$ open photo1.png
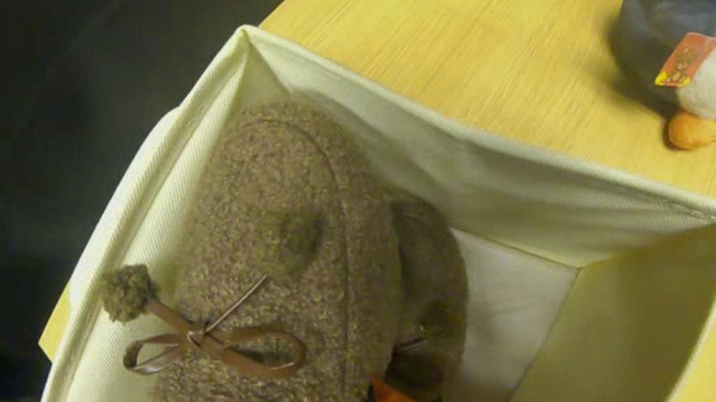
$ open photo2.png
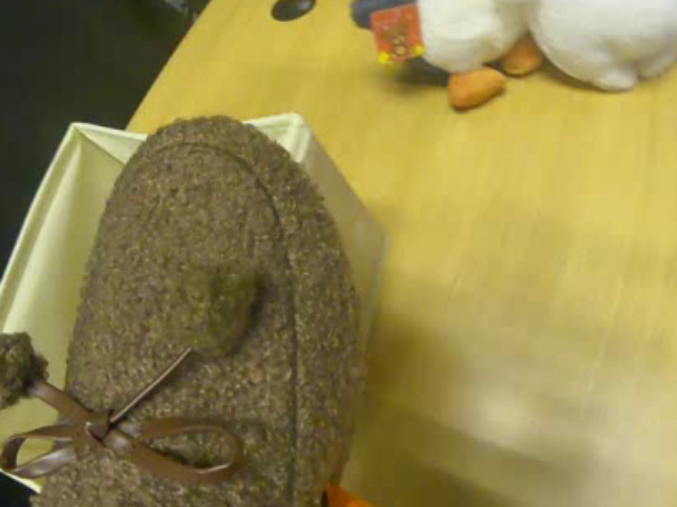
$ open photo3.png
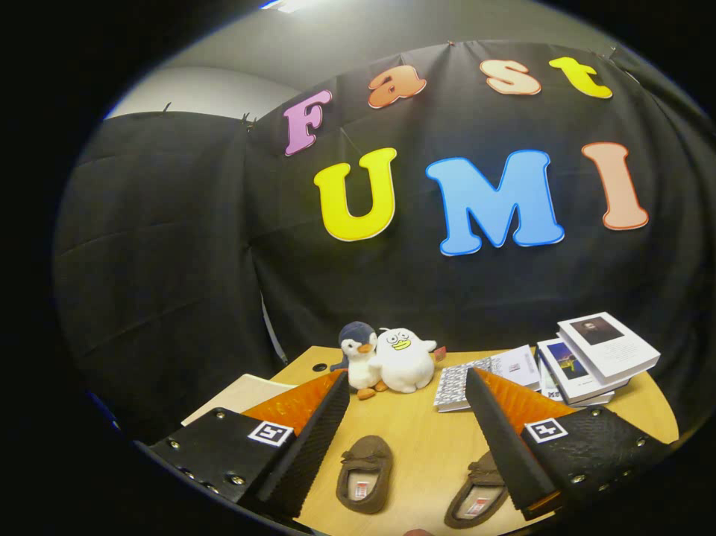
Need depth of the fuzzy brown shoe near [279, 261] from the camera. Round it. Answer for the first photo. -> approx. 12 centimetres
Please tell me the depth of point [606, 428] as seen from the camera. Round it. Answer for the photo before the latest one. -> approx. 31 centimetres
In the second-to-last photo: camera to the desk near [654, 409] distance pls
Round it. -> approx. 30 centimetres
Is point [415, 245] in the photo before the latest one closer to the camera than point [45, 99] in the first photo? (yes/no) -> yes
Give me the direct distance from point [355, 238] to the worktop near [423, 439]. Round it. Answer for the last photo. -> approx. 69 centimetres
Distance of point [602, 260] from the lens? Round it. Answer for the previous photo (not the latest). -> approx. 35 centimetres
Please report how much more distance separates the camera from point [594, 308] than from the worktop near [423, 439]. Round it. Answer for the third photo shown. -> approx. 6 centimetres
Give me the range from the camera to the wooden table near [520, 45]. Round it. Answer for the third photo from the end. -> approx. 31 centimetres
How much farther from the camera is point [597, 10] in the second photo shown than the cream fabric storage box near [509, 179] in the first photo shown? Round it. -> 18 centimetres
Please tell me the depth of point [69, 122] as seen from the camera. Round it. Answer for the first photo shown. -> approx. 58 centimetres
